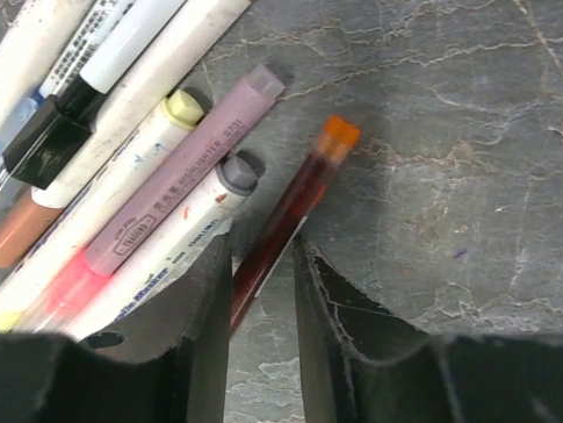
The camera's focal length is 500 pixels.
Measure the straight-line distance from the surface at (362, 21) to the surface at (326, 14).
0.010 m.

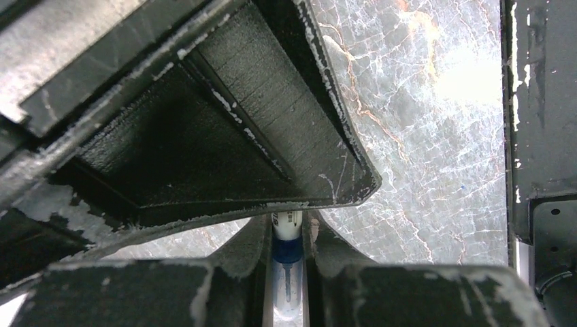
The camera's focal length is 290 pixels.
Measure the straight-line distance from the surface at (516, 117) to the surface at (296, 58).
0.243 m.

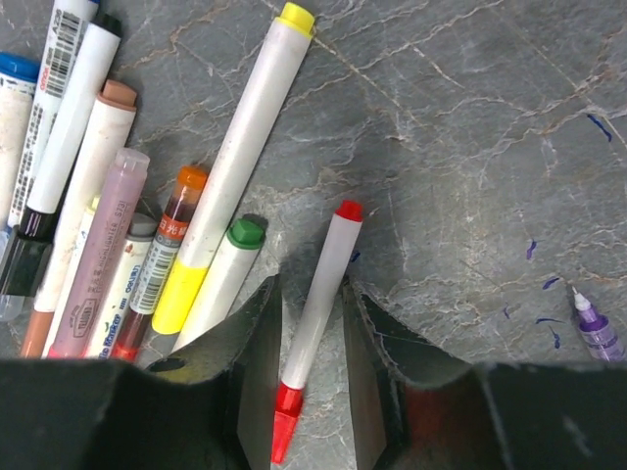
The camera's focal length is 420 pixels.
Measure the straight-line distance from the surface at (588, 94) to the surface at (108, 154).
0.156 m.

